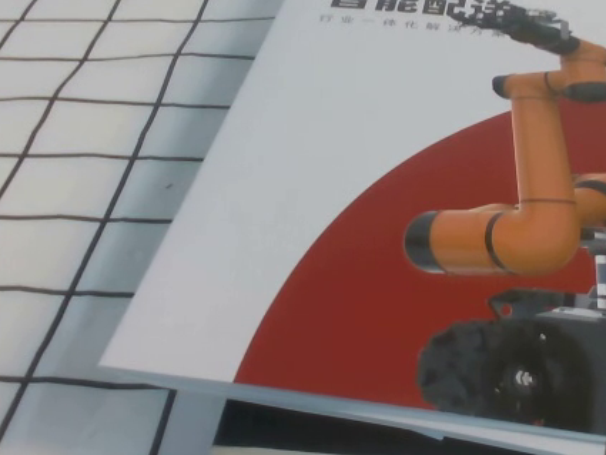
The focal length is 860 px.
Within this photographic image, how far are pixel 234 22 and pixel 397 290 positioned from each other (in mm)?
261

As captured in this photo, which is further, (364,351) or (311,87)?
(311,87)

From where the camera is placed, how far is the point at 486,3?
343 millimetres

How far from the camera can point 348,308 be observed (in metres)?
0.226

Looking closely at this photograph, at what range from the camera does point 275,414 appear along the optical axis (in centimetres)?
22.0

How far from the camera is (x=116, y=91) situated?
41.0 centimetres

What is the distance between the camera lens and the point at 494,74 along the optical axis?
0.993ft

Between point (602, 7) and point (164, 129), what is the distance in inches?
7.45

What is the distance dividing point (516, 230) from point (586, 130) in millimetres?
60

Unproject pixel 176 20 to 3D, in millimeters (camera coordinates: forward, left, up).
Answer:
(458, 65, 107)

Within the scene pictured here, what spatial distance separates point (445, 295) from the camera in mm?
224

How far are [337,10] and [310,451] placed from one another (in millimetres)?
196

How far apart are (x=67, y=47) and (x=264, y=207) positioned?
22.9cm

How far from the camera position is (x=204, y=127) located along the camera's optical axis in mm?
384

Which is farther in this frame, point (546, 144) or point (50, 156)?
point (50, 156)

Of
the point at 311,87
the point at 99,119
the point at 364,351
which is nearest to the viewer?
the point at 364,351

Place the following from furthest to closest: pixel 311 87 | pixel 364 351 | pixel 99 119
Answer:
pixel 99 119 > pixel 311 87 > pixel 364 351

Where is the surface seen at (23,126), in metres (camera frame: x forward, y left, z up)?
(0.396, 0.123, 0.045)

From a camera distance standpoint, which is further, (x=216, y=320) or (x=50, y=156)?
(x=50, y=156)

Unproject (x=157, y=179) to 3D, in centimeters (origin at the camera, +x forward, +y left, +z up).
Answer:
(36.0, 5.9, 2.0)

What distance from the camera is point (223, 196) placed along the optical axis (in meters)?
0.267

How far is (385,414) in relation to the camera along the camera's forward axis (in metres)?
0.203
